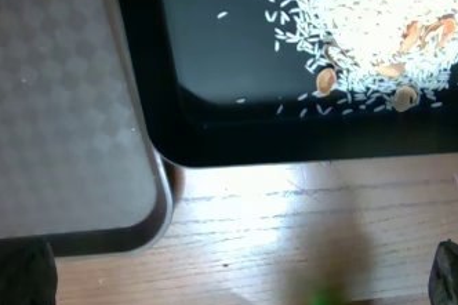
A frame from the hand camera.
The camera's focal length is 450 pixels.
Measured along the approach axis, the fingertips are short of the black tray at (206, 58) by 185 mm.
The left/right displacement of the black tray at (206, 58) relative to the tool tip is 20 mm to the left.
